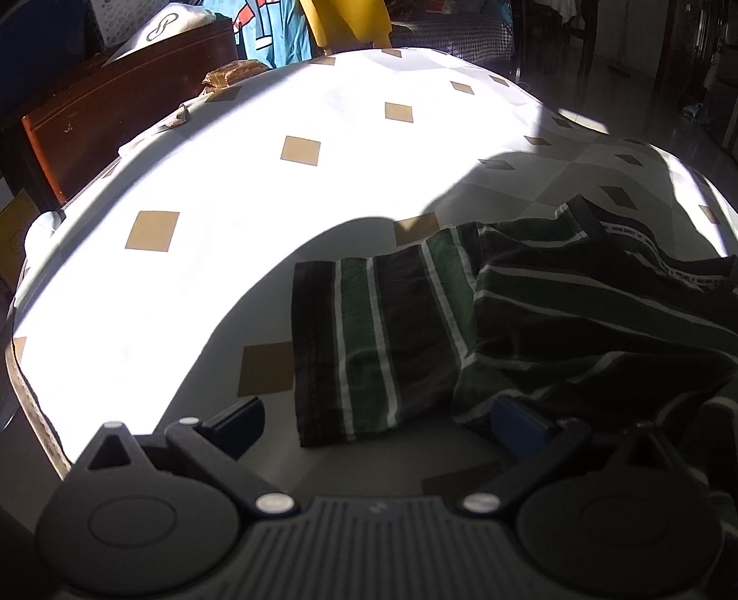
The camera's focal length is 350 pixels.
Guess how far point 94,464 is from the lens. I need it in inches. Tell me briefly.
Its depth is about 2.5 inches.
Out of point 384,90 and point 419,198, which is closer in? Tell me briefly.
Point 419,198 is the nearer one.
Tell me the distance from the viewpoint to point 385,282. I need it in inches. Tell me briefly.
11.2 inches from the camera.
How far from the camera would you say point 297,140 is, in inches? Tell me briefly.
15.0 inches.
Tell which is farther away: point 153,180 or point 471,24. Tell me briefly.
It would be point 471,24.
